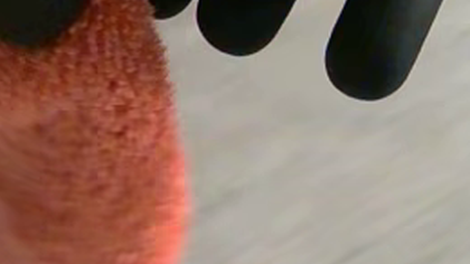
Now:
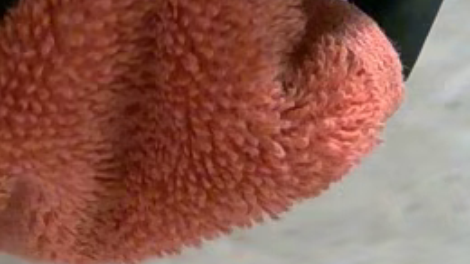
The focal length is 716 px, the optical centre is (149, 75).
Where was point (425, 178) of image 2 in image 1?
[423, 91]
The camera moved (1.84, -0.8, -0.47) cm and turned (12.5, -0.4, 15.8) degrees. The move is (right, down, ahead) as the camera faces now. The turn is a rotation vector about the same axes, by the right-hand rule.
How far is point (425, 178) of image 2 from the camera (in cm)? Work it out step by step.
In image 1: (423, 91)
Lens distortion: small
Without the rotation = (423, 91) rotated by (-12.5, 0.4, -15.8) degrees = (449, 170)
Disparity in x = 449 - 425 = 24 px
Pixels from centre = 449 - 149 = 300 px
Depth = (focal length * move right - pixels from centre * move ahead) / disparity = (716 * 1.84 - 300 * (-0.47)) / 24 = (1317.44 - (-141)) / 24 = 1458.44 / 24 = 60.8 cm
